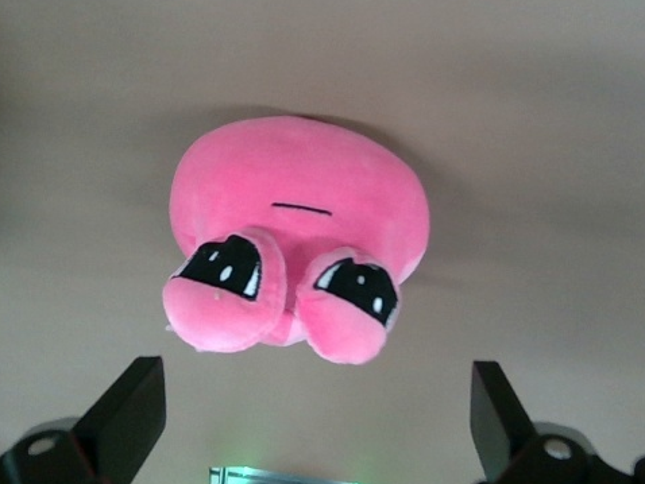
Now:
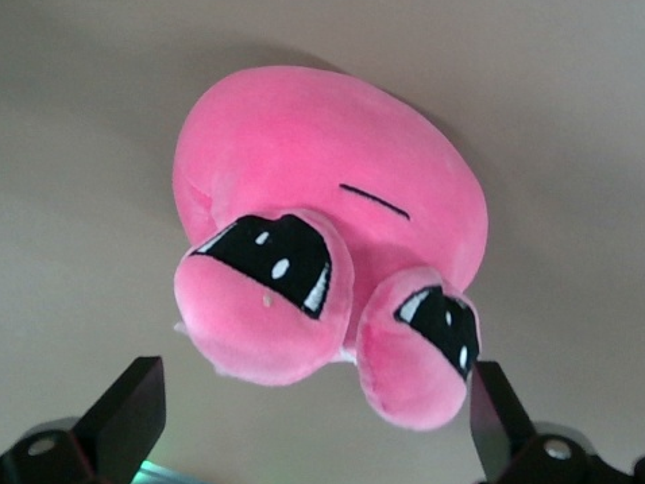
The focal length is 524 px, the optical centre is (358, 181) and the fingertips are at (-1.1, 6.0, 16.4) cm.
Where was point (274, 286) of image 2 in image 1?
[221, 285]
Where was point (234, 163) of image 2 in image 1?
[200, 208]
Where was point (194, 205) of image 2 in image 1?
[188, 244]
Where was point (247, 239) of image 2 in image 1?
[203, 259]
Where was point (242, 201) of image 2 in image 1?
[209, 234]
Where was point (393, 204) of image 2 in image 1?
[316, 207]
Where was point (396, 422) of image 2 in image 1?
[335, 361]
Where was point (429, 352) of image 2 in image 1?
[343, 306]
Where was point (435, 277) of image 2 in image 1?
[347, 252]
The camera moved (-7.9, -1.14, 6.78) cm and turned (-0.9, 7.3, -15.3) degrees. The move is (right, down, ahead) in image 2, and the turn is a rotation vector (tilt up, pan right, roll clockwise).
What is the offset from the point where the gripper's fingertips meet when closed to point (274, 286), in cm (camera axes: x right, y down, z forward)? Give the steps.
In image 1: (221, 285)
Lens distortion: small
Without the rotation = (221, 285) rotated by (0.9, -7.3, 15.3) degrees = (125, 231)
Parallax in x = 125 - 274 = -149 px
Pixels from centre = 125 - 358 = -233 px
Depth = (focal length · move right - pixels from centre · move ahead) / parallax = (524 · (-7.9) - (-233) · 6.78) / (-149) = (-4139.6 - (-1579.74)) / (-149) = -2559.86 / (-149) = 17.2 cm
Right of the camera = (x - centre x) · depth / focal length = (274 - 358) · 17.2 / 524 = -2.8 cm
Down from the camera = (y - centre y) · depth / focal length = (286 - 181) · 17.2 / 524 = 3.4 cm
From the fingertips = (right, down, depth) - fingertips = (-2.8, 3.4, 17.2) - (-1.1, 6.0, 16.4) = (-1.7, -2.6, 0.8) cm
If I closed now, would that point be between the fingertips? no
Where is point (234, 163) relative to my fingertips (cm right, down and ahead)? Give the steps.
In image 1: (200, 208)
Lens distortion: small
Without the rotation = (200, 208) rotated by (0.9, -7.3, 15.3) degrees = (124, 147)
Parallax in x = 124 - 234 = -110 px
Pixels from centre = 124 - 358 = -234 px
Depth = (focal length · move right - pixels from centre · move ahead) / parallax = (524 · (-7.9) - (-234) · 6.78) / (-110) = (-4139.6 - (-1586.52)) / (-110) = -2553.08 / (-110) = 23.2 cm
Right of the camera = (x - centre x) · depth / focal length = (234 - 358) · 23.2 / 524 = -5.5 cm
Down from the camera = (y - centre y) · depth / focal length = (163 - 181) · 23.2 / 524 = -0.8 cm
From the fingertips = (right, down, depth) - fingertips = (-5.5, -0.8, 23.2) - (-1.1, 6.0, 16.4) = (-4.4, -6.8, 6.8) cm
If I closed now, would that point be between the fingertips? no
